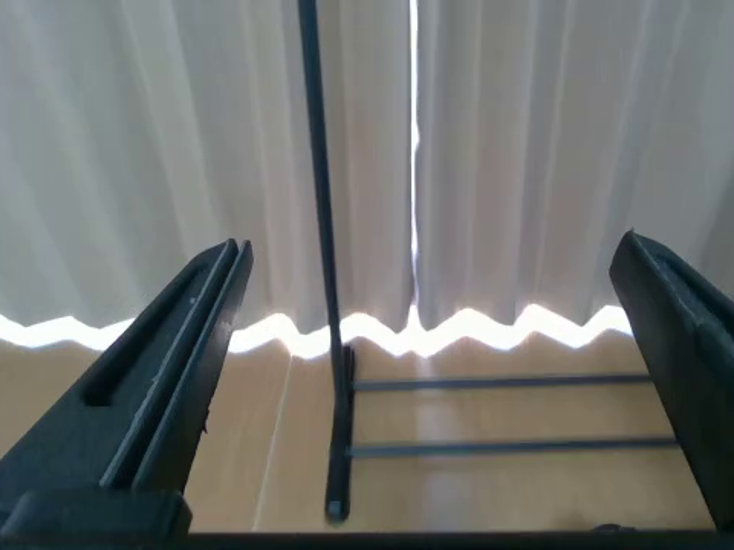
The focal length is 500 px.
Report the depth value at the point at 529,161. Round it. Say it as you would aloud.
ninety-six centimetres
Report the depth value at the point at 644,170. Round it. Say it as you would aloud.
ninety-six centimetres
Report the depth value at the point at 601,517. Round it. Say it as you would aloud.
eighty-one centimetres
